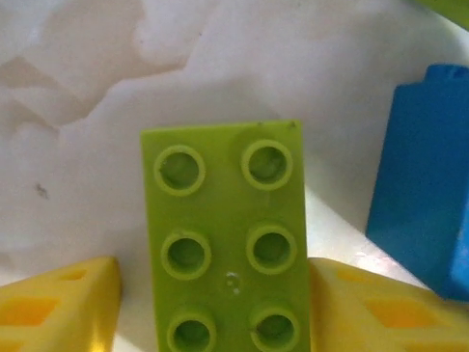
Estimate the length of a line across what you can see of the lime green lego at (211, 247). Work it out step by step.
Actual size ≈ 3.0 cm
Edges: (151, 251), (305, 242)
Size in pixels = sqrt((305 - 151)^2 + (251 - 242)^2) = 154 px
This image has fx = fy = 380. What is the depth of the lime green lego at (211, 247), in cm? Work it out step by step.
Distance = focal length * actual size / size in pixels = 380 * 3.0 / 154 = 7.4 cm
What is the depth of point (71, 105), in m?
0.091
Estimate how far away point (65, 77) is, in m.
0.091
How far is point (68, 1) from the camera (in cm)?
9.0
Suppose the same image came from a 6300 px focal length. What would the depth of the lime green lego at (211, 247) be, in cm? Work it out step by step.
Distance = focal length * actual size / size in pixels = 6300 * 3.0 / 154 = 122.7 cm
